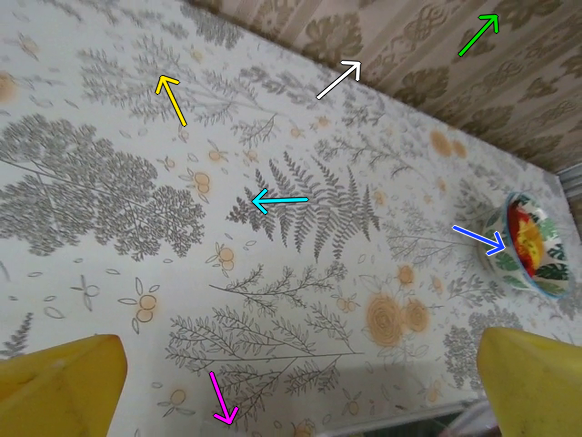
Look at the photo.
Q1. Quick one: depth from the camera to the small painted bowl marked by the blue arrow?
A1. 37.4 cm

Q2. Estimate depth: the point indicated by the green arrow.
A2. 35.7 cm

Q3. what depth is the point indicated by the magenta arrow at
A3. 21.8 cm

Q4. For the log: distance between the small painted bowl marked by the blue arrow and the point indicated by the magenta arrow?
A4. 31.9 cm

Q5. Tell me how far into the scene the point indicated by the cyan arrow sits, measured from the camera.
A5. 28.4 cm

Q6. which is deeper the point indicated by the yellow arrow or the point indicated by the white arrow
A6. the point indicated by the white arrow

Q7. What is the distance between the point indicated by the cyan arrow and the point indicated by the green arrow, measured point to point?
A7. 31.2 cm

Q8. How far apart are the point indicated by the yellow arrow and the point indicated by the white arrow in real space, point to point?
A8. 23.0 cm

